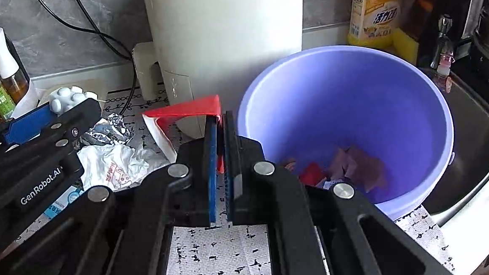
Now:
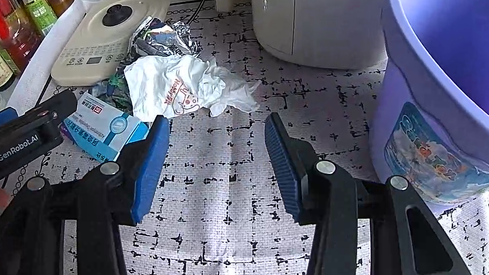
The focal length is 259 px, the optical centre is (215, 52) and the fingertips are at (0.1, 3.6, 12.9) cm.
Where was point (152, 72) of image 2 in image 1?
[93, 157]
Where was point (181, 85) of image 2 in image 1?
[116, 167]
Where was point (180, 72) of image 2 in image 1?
[114, 157]
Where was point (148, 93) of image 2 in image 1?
[93, 173]
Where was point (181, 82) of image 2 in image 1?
[116, 165]
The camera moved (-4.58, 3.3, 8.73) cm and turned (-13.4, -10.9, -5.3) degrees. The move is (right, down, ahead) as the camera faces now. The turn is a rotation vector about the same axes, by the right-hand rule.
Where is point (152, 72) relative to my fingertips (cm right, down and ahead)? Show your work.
Same point in image 1: (93, 157)
Lens distortion: too large to triangulate
Depth ≈ 27.3 cm
Right of the camera ≈ -6.8 cm
Down from the camera ≈ 2.1 cm
Offset = (right, down, depth) - fingertips = (-6.8, 2.1, 27.3) - (0.1, 3.6, 12.9) = (-6.9, -1.5, 14.4) cm
Would closing now pinch that exact spot? no
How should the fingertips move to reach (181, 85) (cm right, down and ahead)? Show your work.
Same point in image 1: (116, 167)
Lens distortion: too large to triangulate
Depth ≈ 27.0 cm
Right of the camera = (x - centre x) * depth / focal length = (181 - 215) * 27.0 / 259 = -3.5 cm
Down from the camera = (y - centre y) * depth / focal length = (85 - 52) * 27.0 / 259 = 3.4 cm
Offset = (right, down, depth) - fingertips = (-3.5, 3.4, 27.0) - (0.1, 3.6, 12.9) = (-3.6, -0.2, 14.1) cm
Would closing now pinch that exact spot? no
